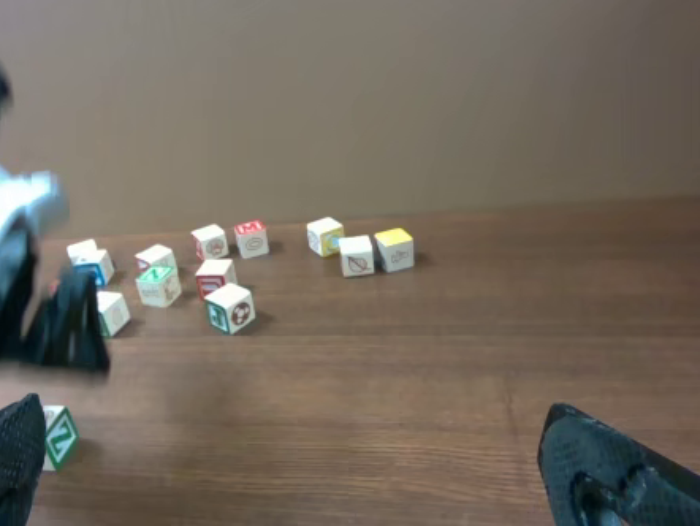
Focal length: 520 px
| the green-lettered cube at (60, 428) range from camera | 34 cm |
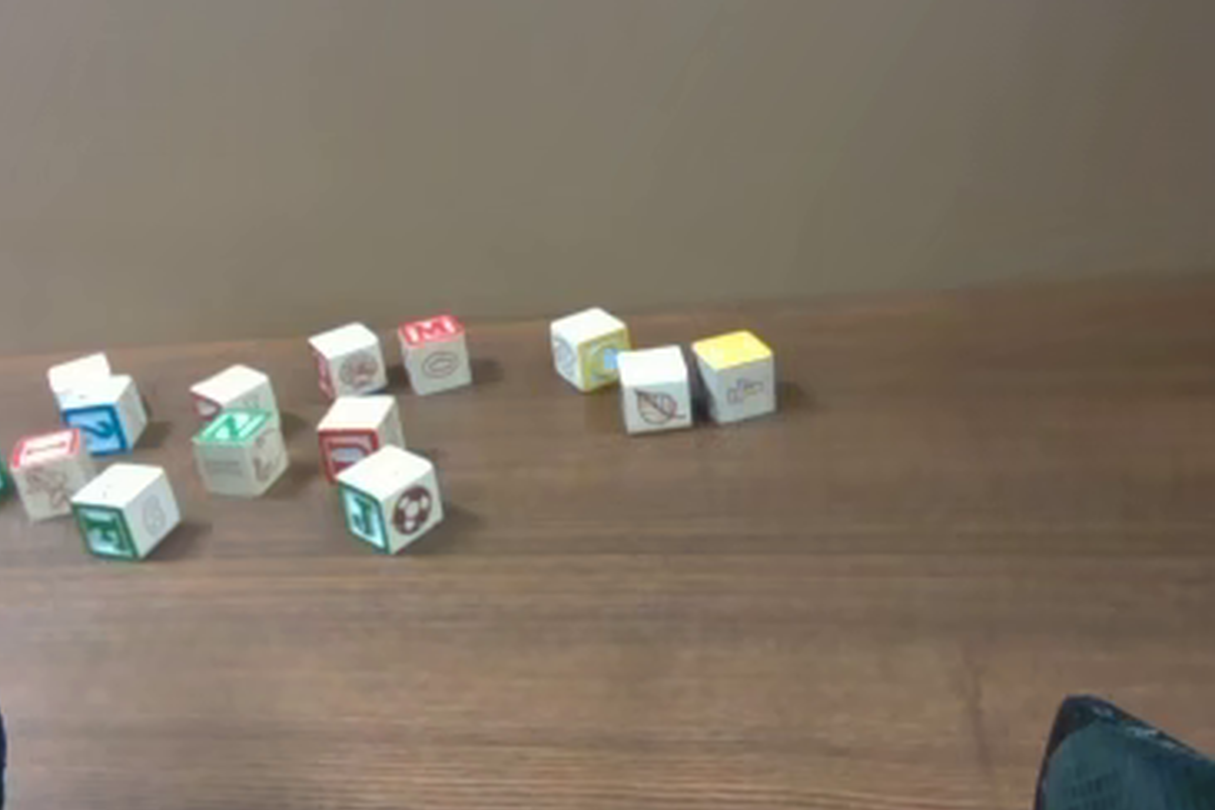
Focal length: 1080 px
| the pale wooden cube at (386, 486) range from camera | 44 cm |
